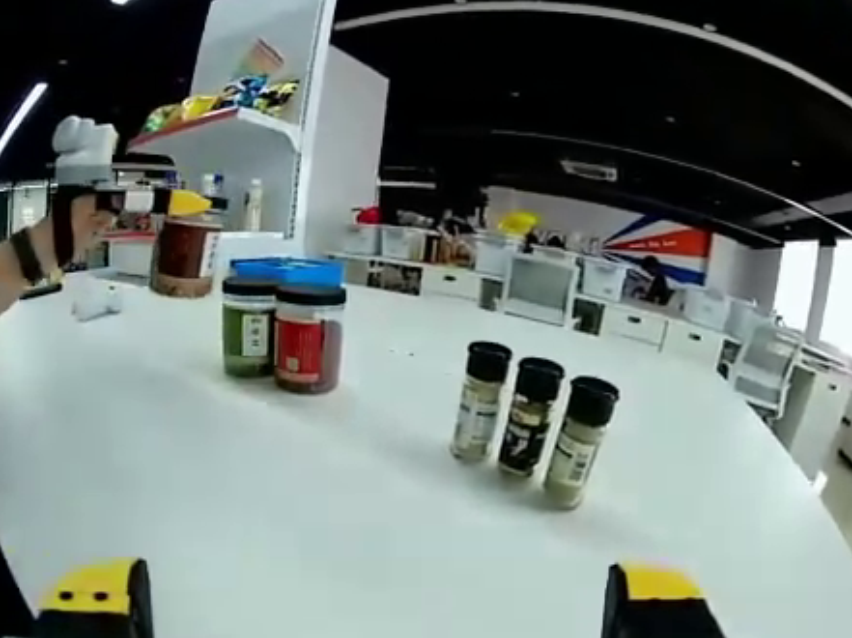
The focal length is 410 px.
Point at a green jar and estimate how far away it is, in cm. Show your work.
Position in the image: (250, 302)
Opposite edges: (249, 279), (249, 376)
Apparent size = 376 - 279 = 97 px
Physical size ~ 12.3 cm
Depth = focal length * physical size / apparent size = 410 * 12.3 / 97 = 52.0 cm
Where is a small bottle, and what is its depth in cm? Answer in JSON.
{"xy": [485, 356], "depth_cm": 34.1}
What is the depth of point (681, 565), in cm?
23.0
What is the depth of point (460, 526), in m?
0.285
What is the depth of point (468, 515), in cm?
29.8
